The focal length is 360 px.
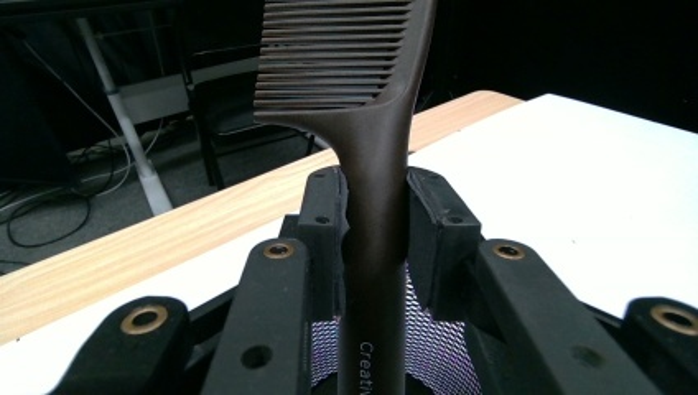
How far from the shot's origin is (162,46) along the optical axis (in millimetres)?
1454

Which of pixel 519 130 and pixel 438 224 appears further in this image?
pixel 519 130

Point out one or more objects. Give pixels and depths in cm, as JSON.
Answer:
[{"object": "dark brown comb", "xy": [374, 155], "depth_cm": 9.0}]

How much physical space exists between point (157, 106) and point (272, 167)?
494mm

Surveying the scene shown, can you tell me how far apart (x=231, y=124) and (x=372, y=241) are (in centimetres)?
95.6

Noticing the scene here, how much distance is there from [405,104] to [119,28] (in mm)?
1590

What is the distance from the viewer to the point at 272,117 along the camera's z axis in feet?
0.301

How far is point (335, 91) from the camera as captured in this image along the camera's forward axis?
90 mm

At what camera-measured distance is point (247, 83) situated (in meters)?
1.184

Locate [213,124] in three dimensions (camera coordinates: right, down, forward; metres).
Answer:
(-0.368, -0.198, 0.964)

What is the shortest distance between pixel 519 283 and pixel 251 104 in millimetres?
1079

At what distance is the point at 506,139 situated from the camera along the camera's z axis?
1.274ft

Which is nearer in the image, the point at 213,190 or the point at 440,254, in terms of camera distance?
the point at 440,254

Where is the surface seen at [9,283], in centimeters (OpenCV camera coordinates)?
(-25.6, 6.5, 26.8)

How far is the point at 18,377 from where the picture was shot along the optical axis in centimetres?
19.1

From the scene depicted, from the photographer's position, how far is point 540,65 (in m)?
1.085

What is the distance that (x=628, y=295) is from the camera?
0.738ft

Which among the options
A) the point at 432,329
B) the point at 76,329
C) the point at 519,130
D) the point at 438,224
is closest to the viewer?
the point at 438,224
